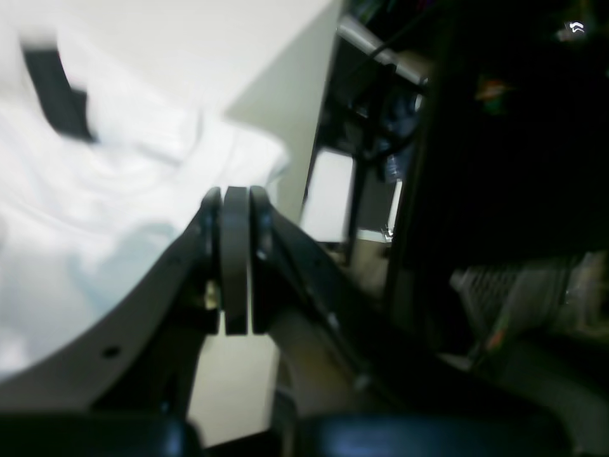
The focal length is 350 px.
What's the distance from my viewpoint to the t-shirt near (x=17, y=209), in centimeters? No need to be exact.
18
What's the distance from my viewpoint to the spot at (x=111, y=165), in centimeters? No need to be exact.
21
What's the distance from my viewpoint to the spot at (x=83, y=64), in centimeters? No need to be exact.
19
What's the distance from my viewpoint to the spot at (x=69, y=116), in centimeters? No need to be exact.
19
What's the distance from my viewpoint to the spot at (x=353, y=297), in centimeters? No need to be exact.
7
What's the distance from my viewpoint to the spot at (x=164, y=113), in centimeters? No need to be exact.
23
